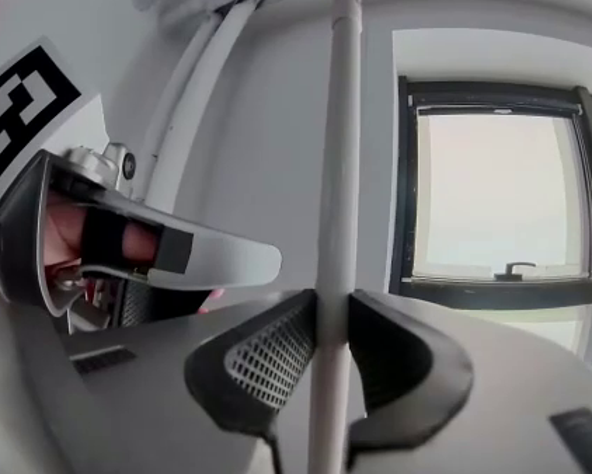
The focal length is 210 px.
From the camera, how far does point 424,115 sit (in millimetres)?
691

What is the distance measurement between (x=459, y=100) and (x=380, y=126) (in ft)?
1.643

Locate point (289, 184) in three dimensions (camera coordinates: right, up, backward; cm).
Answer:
(-2.2, 15.9, -63.8)

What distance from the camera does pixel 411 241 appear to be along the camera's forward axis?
71.3 cm

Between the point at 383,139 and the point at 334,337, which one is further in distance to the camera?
the point at 383,139

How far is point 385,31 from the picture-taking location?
473 millimetres

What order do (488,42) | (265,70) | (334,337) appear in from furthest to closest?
(265,70) > (488,42) > (334,337)

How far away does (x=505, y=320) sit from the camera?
22.73 inches

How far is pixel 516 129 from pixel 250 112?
3.786 feet

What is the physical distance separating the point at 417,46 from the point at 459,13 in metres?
0.211

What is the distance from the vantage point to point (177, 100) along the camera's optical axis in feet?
2.109

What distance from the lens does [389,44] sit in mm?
470

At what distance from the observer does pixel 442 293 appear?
2.180 feet

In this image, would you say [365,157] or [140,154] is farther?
[140,154]

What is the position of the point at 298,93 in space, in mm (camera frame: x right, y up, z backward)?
(-9, 497, -635)

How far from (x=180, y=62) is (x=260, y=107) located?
0.427 metres

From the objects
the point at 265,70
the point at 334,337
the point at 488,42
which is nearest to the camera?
the point at 334,337

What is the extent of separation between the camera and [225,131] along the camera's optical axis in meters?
0.787

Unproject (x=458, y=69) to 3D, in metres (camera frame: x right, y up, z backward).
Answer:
(0.636, 0.653, -0.517)

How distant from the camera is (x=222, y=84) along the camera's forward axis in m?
0.835

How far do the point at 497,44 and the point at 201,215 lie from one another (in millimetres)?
1287

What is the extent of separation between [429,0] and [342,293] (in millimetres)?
1034

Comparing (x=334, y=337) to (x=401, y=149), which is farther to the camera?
(x=401, y=149)
